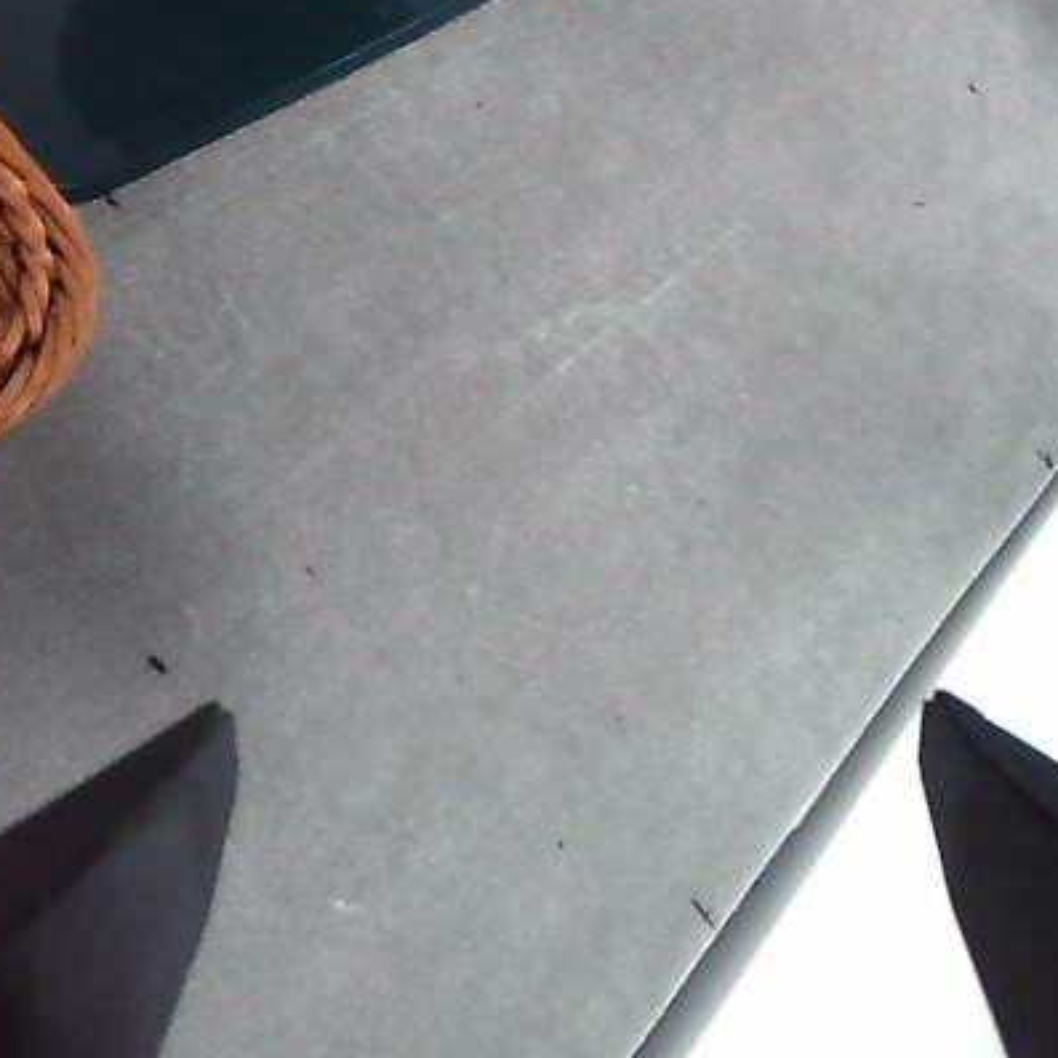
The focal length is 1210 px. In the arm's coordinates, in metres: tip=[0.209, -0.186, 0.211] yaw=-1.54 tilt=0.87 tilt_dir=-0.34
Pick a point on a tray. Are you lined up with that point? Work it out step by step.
Tray: at (246, 25)
Spot straight below the gripper: (268, 889)
Offset right in the picture ~ -0.034 m
Offset up in the picture ~ 0.233 m
Picture right, in the arm's axes = (cos(yaw), sin(yaw)) = (cos(-1.54), sin(-1.54)) = (0.031, -1.000)
Picture up, in the arm's axes = (-sin(yaw), cos(yaw)) = (1.000, 0.031)
Move = offset right * picture right + offset up * picture up = -0.034 * (0.031, -1.000) + 0.233 * (1.000, 0.031) = (0.232, 0.041) m
Goal = tip + move = (0.209, -0.186) + (0.232, 0.041) = (0.441, -0.145) m
Distance to move = sqrt(0.232**2 + 0.041**2) = 0.236 m
Lined up (within 0.02 m)? 0.236 >= 0.02, so no
